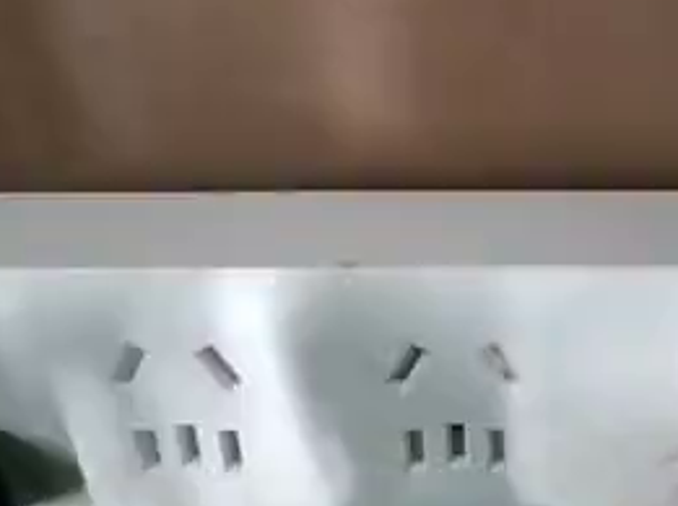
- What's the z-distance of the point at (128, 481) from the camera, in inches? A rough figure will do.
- Maybe 6 in.
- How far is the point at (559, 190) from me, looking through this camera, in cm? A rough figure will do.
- The camera is 16 cm from the point at (559, 190).
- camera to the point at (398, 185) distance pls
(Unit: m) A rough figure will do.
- That's 0.16 m.
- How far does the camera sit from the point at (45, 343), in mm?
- The depth is 153 mm.
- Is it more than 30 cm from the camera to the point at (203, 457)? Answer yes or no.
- No.
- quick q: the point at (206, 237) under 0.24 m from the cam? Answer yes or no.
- Yes.
